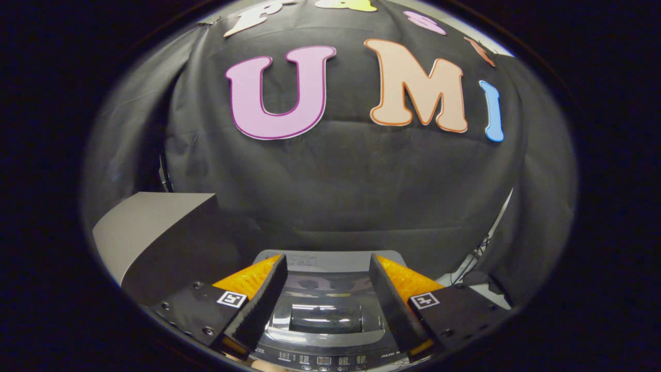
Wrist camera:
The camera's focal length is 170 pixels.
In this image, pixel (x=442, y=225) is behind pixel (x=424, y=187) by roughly 2.9 inches.
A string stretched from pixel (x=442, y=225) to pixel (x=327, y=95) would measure 23.9 inches.
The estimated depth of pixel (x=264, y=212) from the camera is 20.3 inches.
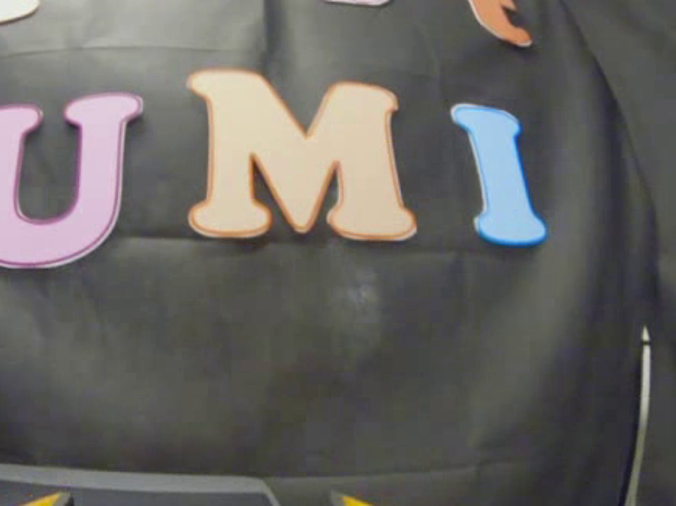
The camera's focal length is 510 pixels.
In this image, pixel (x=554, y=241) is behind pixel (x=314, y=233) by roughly 4.8 inches.
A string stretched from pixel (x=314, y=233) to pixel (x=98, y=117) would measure 15.0 inches.
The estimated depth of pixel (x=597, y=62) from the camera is 42.4 inches.
